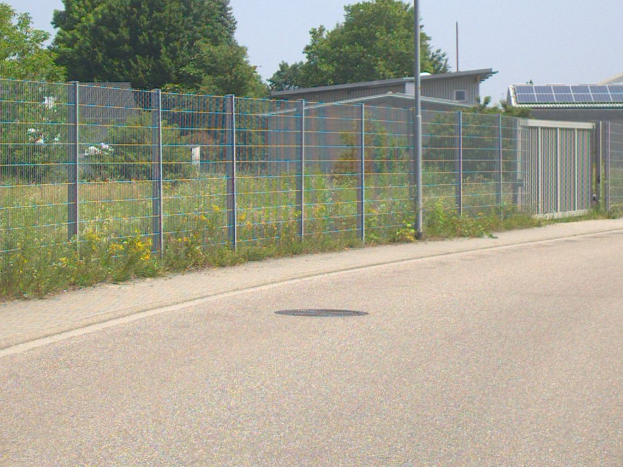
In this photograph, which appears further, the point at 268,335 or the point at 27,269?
the point at 27,269

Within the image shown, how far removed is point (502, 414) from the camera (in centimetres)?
1211

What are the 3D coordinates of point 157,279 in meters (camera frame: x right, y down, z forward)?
(-1.65, 0.49, 22.33)

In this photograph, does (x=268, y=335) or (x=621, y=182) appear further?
(x=621, y=182)

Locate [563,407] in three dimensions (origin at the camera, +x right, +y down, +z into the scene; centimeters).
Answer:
(149, 102, 1241)

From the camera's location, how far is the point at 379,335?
55.0ft

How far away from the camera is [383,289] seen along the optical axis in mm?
21865

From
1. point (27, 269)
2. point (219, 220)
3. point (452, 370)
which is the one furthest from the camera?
point (219, 220)

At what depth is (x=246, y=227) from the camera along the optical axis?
26.1 metres

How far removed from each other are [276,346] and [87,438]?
16.6ft

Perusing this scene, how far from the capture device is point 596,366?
1474 centimetres

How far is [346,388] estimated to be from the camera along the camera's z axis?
13.1 meters

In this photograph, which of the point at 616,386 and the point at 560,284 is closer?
the point at 616,386

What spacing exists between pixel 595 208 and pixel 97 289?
81.4 feet

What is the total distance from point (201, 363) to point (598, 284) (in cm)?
973

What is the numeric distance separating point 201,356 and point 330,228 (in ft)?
45.7

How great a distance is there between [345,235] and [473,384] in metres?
15.4

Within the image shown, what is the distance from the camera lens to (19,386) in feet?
42.6

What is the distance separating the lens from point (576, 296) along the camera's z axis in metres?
21.3

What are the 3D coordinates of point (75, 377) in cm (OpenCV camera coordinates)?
(-152, 93, 1344)

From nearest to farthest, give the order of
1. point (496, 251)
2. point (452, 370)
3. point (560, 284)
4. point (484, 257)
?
1. point (452, 370)
2. point (560, 284)
3. point (484, 257)
4. point (496, 251)

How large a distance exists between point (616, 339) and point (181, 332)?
351 centimetres

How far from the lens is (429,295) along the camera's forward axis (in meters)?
21.2
